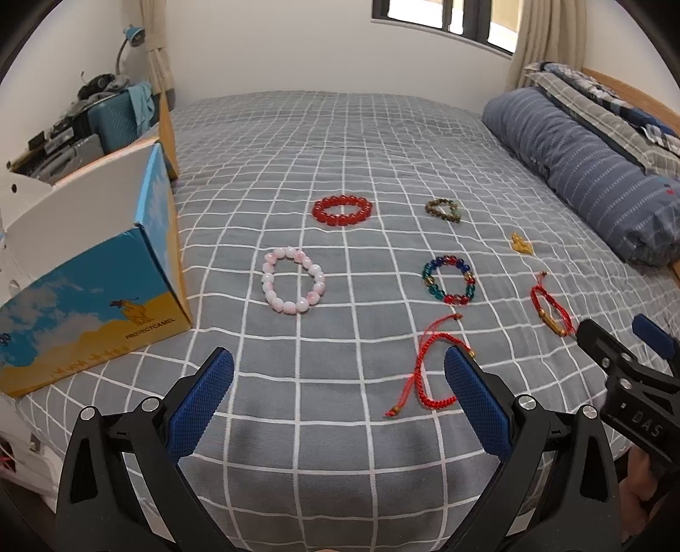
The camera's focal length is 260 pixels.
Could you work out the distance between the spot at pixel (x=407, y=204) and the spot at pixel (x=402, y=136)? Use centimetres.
44
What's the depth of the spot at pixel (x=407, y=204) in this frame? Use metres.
0.36
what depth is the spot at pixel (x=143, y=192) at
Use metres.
0.15
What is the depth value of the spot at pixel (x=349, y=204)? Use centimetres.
36
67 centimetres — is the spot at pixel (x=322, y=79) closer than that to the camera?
no
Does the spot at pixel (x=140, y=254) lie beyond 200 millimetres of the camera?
no
